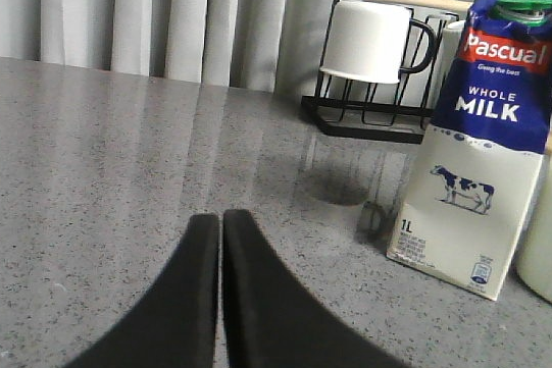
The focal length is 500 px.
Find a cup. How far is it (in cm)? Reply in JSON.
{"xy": [366, 43], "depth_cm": 58.2}
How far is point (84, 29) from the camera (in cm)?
75.9
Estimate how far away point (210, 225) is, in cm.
10.7
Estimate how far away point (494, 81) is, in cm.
31.2
